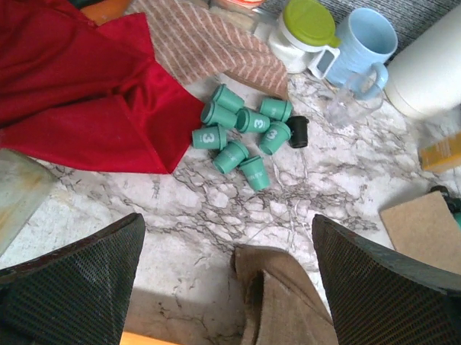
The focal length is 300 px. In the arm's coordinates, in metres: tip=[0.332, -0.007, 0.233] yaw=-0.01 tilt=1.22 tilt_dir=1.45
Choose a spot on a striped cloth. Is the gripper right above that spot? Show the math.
Striped cloth: pixel (198, 46)
Going straight down, the gripper lands at: (168, 257)
Error right in the image ≈ 0.017 m
Error up in the image ≈ 0.277 m
Image right, in the arm's axes = (cos(yaw), sin(yaw)) = (cos(-0.01), sin(-0.01)) = (1.000, -0.010)
Image up, in the arm's axes = (-sin(yaw), cos(yaw)) = (0.010, 1.000)
Move = error right × image right + error up × image up = 0.017 × (1.000, -0.010) + 0.277 × (0.010, 1.000) = (0.020, 0.277) m
New position = tip + move = (0.332, -0.007) + (0.020, 0.277) = (0.352, 0.270) m
Length of the move = √(0.020² + 0.277²) = 0.278 m
Lined up (within 0.02 m)? 0.278 ≥ 0.02, so no
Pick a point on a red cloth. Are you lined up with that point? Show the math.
Red cloth: pixel (81, 97)
Going straight down, the gripper lands at: (168, 257)
Error right in the image ≈ -0.118 m
Error up in the image ≈ 0.183 m
Image right, in the arm's axes = (cos(yaw), sin(yaw)) = (cos(-0.01), sin(-0.01)) = (1.000, -0.010)
Image up, in the arm's axes = (-sin(yaw), cos(yaw)) = (0.010, 1.000)
Move = error right × image right + error up × image up = -0.118 × (1.000, -0.010) + 0.183 × (0.010, 1.000) = (-0.116, 0.184) m
New position = tip + move = (0.332, -0.007) + (-0.116, 0.184) = (0.216, 0.177) m
Length of the move = √((-0.116)² + 0.184²) = 0.218 m
Lined up (within 0.02 m)? 0.218 ≥ 0.02, so no
